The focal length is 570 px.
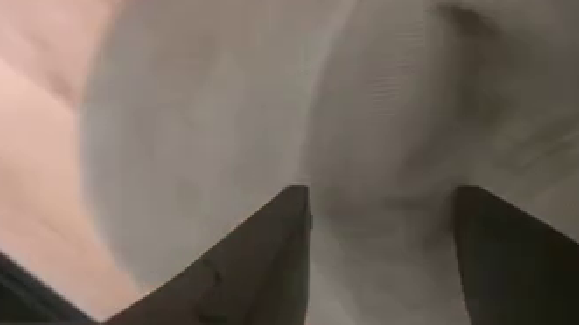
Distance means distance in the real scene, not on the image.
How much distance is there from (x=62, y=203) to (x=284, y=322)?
191mm

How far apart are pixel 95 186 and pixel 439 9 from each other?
15.6 centimetres

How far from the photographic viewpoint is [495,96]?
13.6 cm

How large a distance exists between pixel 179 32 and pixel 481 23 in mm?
90

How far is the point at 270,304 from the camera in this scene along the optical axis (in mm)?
68

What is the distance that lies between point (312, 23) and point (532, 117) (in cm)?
6.1

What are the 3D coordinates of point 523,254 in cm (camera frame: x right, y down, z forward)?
(3.2, 1.3, 7.7)

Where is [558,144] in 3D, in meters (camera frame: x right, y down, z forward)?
(0.068, -0.005, 0.138)

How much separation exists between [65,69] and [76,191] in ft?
0.179

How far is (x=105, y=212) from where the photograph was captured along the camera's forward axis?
233 millimetres

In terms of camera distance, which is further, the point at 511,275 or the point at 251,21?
the point at 251,21

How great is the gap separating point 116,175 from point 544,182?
0.151 m

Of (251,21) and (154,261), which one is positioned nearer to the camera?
(251,21)

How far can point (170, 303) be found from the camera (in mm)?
64

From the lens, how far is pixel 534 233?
0.269ft

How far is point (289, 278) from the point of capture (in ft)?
0.259

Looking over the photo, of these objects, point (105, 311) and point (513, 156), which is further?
point (105, 311)

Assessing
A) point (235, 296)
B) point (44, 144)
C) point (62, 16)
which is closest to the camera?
point (235, 296)

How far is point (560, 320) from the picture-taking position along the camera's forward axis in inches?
2.66

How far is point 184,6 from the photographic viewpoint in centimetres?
16.7

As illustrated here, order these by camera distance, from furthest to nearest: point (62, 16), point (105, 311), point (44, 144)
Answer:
point (105, 311) → point (44, 144) → point (62, 16)

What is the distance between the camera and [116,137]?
8.24 inches

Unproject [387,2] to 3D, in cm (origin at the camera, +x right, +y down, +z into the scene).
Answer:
(2.4, -3.9, 13.3)
